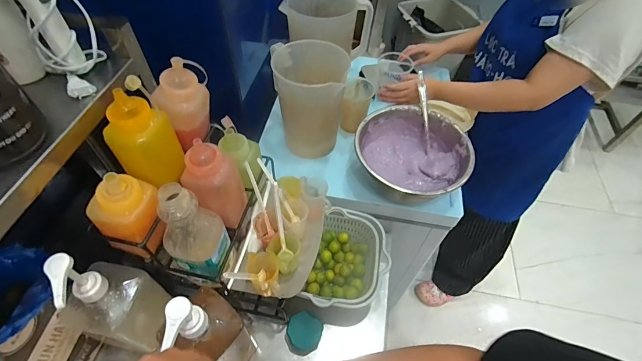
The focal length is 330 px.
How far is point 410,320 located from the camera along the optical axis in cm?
137.5

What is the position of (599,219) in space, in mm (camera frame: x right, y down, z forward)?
(1366, 192, 1621)

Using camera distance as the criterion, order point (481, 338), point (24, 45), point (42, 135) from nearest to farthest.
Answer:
1. point (42, 135)
2. point (24, 45)
3. point (481, 338)

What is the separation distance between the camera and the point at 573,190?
1.691m

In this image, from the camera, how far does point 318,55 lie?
759 millimetres

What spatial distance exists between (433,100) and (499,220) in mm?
515

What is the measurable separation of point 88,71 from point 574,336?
1.916m

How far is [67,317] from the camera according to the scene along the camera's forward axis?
21.00 inches

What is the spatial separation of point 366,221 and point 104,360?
57.5 centimetres

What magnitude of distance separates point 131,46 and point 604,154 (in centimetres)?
234.1

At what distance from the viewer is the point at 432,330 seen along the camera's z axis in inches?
53.90

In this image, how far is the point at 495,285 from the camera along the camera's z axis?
1.487 metres

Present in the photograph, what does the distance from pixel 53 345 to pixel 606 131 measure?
258.4 cm

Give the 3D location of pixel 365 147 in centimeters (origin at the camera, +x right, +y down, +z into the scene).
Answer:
(11.0, -8.1, 81.4)

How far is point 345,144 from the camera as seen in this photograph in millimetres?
889

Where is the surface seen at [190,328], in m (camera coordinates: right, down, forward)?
(-0.178, 0.202, 0.451)

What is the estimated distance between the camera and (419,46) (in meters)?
1.019

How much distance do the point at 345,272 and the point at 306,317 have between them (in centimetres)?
12.4

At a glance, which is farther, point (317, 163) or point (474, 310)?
point (474, 310)

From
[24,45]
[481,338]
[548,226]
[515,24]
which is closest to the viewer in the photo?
[24,45]

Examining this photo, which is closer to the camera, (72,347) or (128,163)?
(128,163)

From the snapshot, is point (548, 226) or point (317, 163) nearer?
point (317, 163)

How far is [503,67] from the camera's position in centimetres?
86.0
